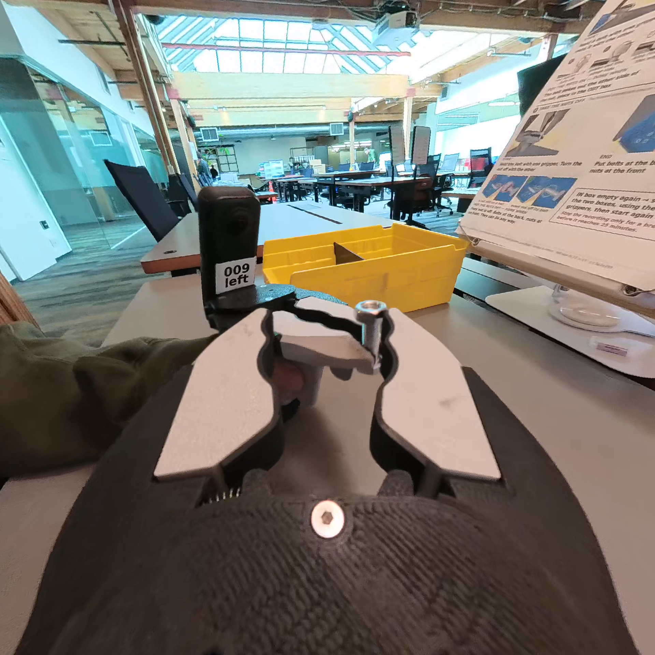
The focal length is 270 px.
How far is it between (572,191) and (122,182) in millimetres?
1288

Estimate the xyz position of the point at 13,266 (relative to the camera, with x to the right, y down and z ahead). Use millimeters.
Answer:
(-3706, -723, 3243)

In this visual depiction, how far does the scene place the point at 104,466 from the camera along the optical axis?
2.44 inches

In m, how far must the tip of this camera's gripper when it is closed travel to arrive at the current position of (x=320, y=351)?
0.025

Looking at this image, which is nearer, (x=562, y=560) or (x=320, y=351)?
(x=562, y=560)

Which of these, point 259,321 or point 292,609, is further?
point 259,321

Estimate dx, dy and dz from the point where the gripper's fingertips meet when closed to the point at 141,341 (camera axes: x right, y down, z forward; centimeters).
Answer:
(-16.9, 2.1, 10.5)

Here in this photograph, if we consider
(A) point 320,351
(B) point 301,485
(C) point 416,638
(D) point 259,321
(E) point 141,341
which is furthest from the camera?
(E) point 141,341

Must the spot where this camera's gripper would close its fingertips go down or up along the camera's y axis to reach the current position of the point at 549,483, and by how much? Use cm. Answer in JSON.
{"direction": "down", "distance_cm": 4.2}

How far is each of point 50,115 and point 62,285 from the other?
2765 mm

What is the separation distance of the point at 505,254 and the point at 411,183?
127.10 inches

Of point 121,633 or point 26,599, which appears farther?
point 26,599

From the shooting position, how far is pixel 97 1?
10.997 ft

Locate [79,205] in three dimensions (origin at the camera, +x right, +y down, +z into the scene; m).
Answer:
(-3.881, -1.902, 4.297)

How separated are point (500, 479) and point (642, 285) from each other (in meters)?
0.286

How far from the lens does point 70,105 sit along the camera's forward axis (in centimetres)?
436.4

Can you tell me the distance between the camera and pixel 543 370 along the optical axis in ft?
1.005

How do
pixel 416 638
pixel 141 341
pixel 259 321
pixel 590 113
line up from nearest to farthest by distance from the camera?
pixel 416 638
pixel 259 321
pixel 141 341
pixel 590 113

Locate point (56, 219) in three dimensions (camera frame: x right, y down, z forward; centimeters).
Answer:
(-417.2, -166.0, 422.5)

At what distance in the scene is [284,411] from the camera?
262mm

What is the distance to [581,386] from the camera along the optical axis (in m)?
0.281

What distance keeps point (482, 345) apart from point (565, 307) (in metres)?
0.161

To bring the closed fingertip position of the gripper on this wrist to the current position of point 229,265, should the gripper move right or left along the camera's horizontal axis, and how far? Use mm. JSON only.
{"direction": "left", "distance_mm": 81}

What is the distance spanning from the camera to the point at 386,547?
47mm

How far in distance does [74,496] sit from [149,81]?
18.251 ft

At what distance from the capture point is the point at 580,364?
12.24 inches

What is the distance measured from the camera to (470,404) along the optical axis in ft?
0.255
